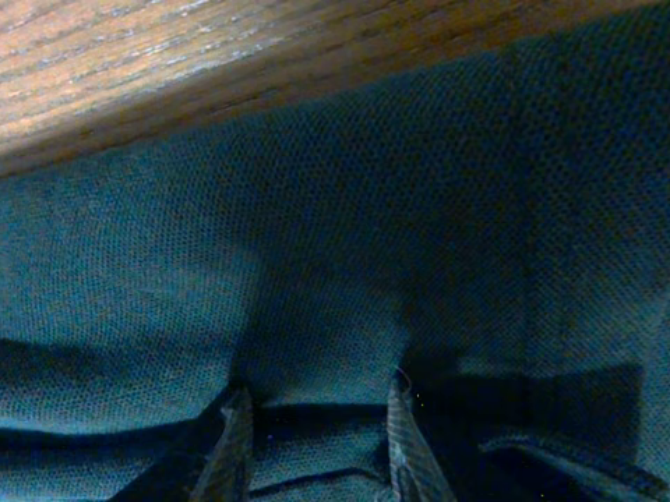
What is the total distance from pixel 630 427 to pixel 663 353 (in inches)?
0.71

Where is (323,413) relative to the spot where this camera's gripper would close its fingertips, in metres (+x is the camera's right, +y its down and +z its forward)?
(0.001, 0.001, 0.004)

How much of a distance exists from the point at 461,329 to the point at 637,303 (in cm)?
2.9

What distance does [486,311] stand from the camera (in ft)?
0.273

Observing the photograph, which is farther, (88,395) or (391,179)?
(88,395)

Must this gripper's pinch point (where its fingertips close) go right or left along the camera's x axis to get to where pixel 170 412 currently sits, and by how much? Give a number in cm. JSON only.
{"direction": "left", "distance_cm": 3.2}

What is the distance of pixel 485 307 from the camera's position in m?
0.083

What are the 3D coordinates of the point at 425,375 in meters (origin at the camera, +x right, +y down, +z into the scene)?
(0.018, 0.025, 0.092)

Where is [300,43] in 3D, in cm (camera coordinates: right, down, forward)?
(-0.6, -3.5, 7.6)

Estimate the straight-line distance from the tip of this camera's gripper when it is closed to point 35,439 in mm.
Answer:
73

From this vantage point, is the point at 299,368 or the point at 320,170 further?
the point at 299,368

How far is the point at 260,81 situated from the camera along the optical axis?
8.0 centimetres

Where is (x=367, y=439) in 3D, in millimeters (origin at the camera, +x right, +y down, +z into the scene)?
(7, 41, 98)

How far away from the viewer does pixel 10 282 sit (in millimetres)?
91

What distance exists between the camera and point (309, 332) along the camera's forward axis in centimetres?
8.9

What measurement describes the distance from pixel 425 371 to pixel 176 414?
2.17 inches

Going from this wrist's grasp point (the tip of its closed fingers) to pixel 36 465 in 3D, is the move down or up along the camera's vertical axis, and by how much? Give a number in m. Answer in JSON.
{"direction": "down", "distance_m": 0.019}

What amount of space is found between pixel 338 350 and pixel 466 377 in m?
0.026

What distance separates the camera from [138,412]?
98 millimetres

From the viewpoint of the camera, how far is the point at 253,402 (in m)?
0.098

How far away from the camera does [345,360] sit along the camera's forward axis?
92mm

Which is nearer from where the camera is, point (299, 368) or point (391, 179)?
point (391, 179)

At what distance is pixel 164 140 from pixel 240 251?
0.024m

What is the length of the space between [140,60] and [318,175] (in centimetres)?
4.1

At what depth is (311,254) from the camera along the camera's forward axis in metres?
0.080
